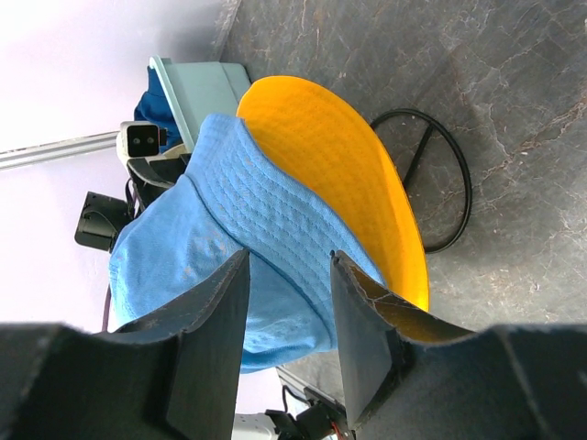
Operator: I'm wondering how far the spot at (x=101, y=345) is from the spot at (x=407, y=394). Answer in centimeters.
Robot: About 4.6 cm
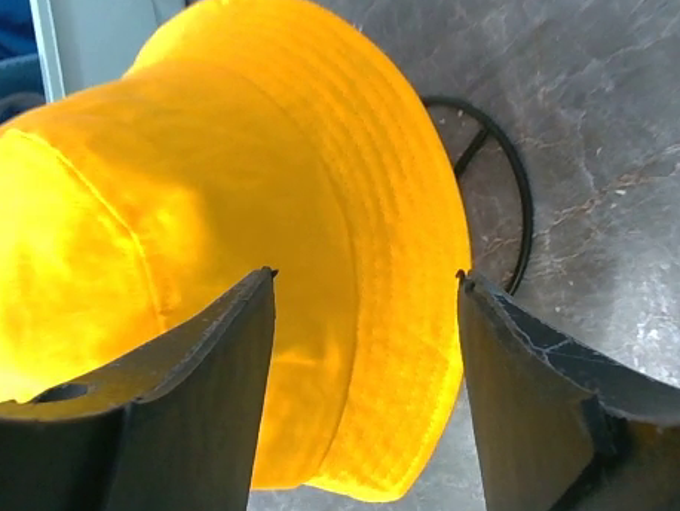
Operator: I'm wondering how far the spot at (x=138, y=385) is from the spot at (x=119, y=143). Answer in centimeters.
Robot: About 12.5 cm
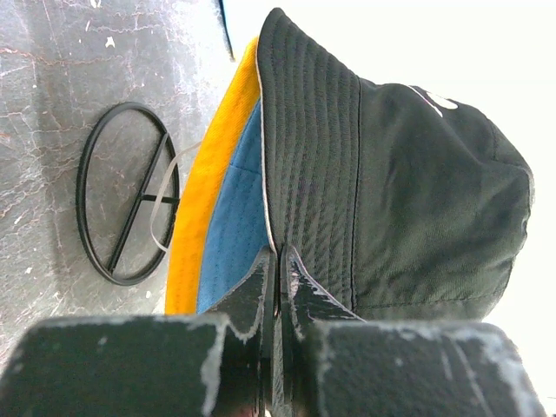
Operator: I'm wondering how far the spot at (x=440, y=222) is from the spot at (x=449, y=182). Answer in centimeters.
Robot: About 2.3 cm
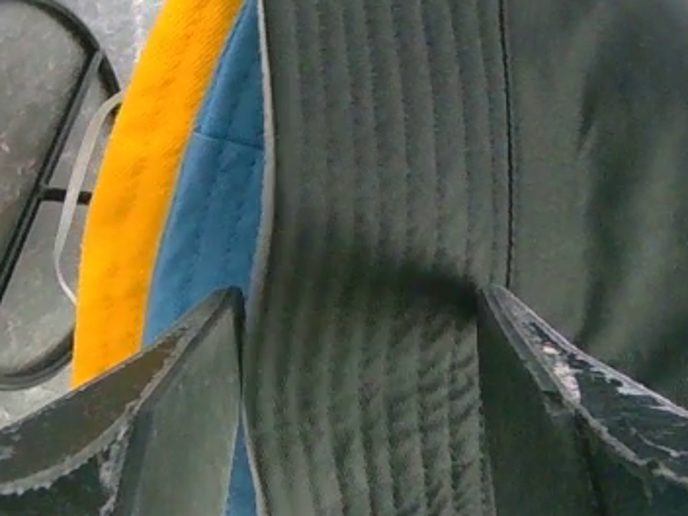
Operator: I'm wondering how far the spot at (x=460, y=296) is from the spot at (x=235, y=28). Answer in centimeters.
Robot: About 6.6 cm
